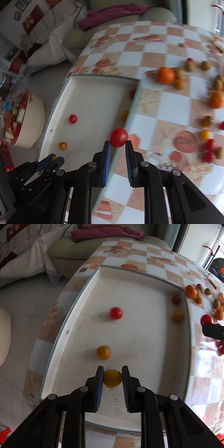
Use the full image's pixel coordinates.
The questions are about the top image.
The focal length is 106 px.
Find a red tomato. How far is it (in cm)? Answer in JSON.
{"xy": [119, 137], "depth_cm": 11.5}
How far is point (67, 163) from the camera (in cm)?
22.1
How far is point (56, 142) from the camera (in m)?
0.252
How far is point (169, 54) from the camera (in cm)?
22.9
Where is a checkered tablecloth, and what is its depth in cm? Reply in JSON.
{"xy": [168, 110], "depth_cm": 19.2}
